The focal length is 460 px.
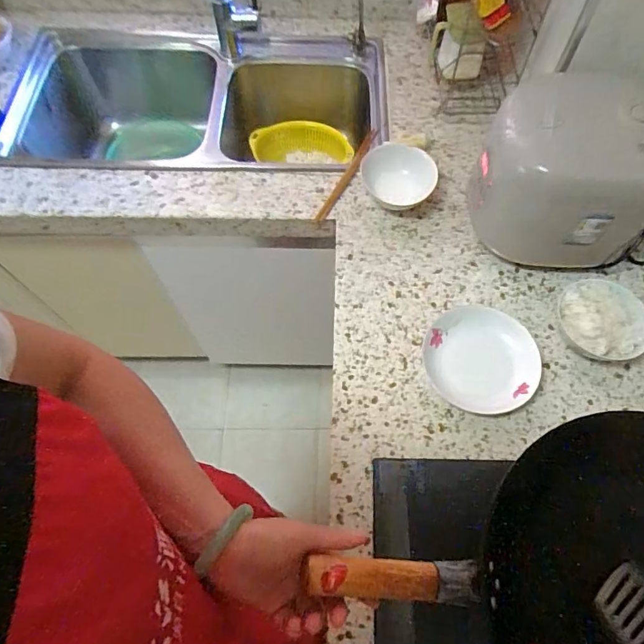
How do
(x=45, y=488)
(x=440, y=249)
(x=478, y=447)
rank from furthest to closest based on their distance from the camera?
(x=440, y=249), (x=478, y=447), (x=45, y=488)

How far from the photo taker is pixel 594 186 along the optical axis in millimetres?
591

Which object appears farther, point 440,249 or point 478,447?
point 440,249

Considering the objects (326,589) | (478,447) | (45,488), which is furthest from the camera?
(478,447)

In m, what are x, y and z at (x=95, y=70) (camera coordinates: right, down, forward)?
(-0.505, -0.562, 1.094)

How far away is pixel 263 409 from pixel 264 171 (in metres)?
0.819

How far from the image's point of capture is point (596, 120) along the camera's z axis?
0.642 m

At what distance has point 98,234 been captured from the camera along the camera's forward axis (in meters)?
0.886

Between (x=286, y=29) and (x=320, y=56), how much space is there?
0.119 meters

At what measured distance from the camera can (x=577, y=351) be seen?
67.9 cm

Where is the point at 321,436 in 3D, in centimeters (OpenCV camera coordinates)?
(-0.1, 35.9, 140.7)

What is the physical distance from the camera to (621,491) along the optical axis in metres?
0.501

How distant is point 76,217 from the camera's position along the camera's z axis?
837 millimetres

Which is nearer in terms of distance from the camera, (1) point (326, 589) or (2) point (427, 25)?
(1) point (326, 589)

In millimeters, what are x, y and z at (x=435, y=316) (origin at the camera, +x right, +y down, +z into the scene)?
(181, -7, 717)

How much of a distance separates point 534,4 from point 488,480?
77.4 centimetres

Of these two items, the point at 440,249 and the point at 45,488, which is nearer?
the point at 45,488

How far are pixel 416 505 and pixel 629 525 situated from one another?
24.7 centimetres

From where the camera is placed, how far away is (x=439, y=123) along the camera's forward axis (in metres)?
0.920

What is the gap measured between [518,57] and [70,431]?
0.888 meters

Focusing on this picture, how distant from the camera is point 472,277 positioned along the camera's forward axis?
2.462 feet

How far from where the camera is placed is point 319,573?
37.1 centimetres

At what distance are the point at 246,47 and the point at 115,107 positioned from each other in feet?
1.147
